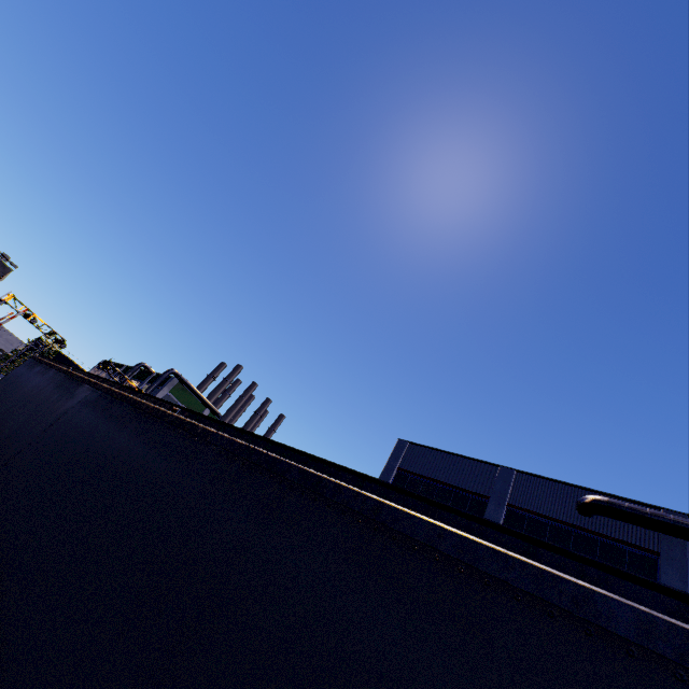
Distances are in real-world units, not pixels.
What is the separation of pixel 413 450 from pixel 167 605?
26.8m

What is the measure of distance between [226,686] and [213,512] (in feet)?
3.40

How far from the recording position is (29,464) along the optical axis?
4680mm

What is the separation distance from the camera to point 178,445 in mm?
3402

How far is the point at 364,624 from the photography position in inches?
62.6

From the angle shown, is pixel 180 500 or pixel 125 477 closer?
pixel 180 500

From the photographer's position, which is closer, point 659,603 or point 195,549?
point 659,603

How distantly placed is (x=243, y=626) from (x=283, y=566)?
0.32 metres

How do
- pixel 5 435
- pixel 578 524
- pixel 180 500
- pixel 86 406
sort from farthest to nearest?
1. pixel 578 524
2. pixel 5 435
3. pixel 86 406
4. pixel 180 500

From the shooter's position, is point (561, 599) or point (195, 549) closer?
point (561, 599)

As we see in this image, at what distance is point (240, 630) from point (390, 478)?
26044mm

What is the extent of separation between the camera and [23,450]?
17.0ft

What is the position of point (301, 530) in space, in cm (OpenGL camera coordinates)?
(-26, -113, -210)

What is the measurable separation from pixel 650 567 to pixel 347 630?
23086mm

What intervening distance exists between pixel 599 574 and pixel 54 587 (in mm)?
3670

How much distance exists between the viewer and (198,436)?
3.33 meters

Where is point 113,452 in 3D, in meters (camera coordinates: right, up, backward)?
(-2.60, -1.22, -3.88)

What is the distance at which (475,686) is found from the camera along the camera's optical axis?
1.29 meters

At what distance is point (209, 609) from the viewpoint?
1.98 metres

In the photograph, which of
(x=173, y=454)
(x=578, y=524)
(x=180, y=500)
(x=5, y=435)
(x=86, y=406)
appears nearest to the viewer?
(x=180, y=500)

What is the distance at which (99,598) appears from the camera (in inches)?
94.8

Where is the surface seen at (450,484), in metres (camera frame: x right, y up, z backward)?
(7.34, -9.72, -23.84)

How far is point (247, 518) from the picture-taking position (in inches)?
92.5
